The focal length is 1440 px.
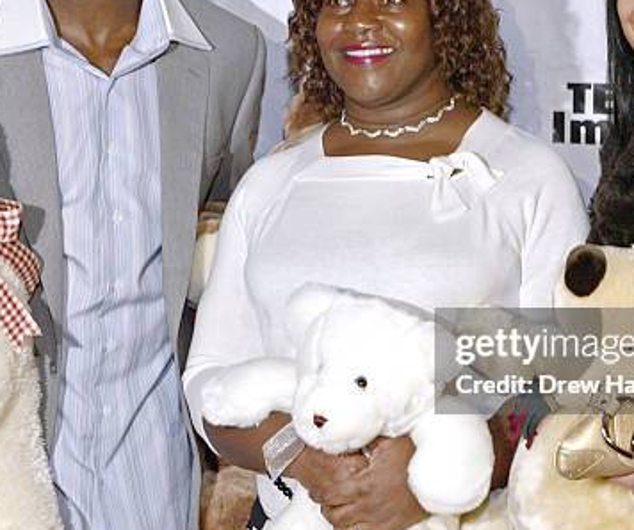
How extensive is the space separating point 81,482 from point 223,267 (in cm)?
44

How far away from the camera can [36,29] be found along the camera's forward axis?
2.26 meters

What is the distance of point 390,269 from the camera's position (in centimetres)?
200

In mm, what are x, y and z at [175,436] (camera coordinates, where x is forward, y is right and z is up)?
(2379, -232, -282)

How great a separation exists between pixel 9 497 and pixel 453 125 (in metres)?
0.87

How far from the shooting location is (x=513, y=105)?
285cm

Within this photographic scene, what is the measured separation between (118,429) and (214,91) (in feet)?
1.89

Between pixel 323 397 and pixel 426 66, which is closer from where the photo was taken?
pixel 323 397

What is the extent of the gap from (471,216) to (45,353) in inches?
28.3

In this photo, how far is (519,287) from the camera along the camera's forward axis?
6.70 feet

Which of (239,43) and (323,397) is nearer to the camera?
(323,397)

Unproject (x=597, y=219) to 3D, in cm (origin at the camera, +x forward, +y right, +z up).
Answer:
(204, 40, 6)

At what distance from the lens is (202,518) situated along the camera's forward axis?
2.48 meters

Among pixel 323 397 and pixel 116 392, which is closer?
pixel 323 397

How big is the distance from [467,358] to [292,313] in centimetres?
24

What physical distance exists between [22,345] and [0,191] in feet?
0.86

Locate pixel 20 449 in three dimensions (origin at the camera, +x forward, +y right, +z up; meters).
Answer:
(2.20, -0.45, -0.28)

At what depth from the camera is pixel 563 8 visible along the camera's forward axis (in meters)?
2.81

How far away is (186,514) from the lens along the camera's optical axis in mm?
2410

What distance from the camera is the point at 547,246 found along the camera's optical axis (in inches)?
79.8

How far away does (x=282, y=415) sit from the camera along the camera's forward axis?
2010mm
